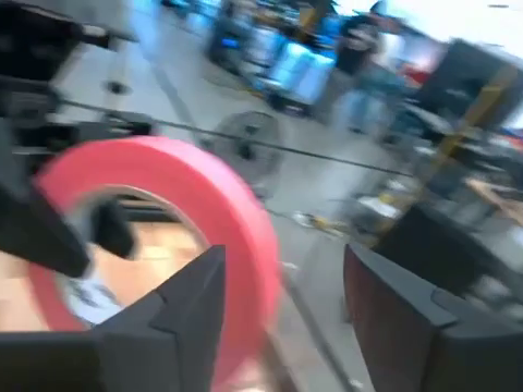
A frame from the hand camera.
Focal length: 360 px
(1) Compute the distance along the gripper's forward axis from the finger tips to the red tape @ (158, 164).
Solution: approximately 3.7 cm
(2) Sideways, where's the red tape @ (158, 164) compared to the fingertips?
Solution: left by 4.7 cm
